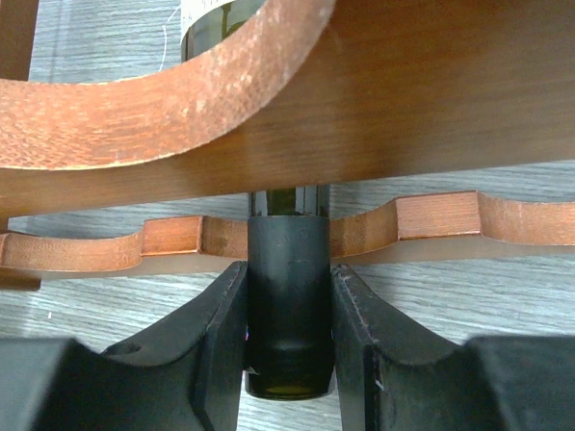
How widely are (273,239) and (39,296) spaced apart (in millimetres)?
159

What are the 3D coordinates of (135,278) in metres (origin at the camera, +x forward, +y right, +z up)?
(0.205, -0.075, -0.031)

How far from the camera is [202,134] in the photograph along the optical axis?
0.176 ft

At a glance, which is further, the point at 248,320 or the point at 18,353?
the point at 248,320

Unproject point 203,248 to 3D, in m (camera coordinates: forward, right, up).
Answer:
(0.153, -0.030, -0.012)

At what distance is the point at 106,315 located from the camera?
206mm

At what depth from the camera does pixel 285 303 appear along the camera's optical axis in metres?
0.127

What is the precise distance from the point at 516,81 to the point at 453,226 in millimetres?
95

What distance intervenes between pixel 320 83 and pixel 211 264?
13.6 centimetres

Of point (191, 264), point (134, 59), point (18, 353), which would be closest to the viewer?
point (18, 353)

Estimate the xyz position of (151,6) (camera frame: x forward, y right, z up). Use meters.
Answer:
(0.245, -0.079, 0.122)

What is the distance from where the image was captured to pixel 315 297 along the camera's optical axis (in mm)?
129

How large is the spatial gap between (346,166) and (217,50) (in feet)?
0.078

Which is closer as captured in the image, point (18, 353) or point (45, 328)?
point (18, 353)

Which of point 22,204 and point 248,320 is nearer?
point 22,204

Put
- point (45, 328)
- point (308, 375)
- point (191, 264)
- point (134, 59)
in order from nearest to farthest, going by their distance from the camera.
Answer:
1. point (308, 375)
2. point (191, 264)
3. point (45, 328)
4. point (134, 59)

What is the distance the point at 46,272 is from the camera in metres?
0.189

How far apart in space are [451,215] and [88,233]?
181 mm

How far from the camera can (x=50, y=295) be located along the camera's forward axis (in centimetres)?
21.8

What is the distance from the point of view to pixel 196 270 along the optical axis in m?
0.186

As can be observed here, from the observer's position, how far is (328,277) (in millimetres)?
135

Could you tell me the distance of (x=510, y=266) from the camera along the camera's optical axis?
0.522ft
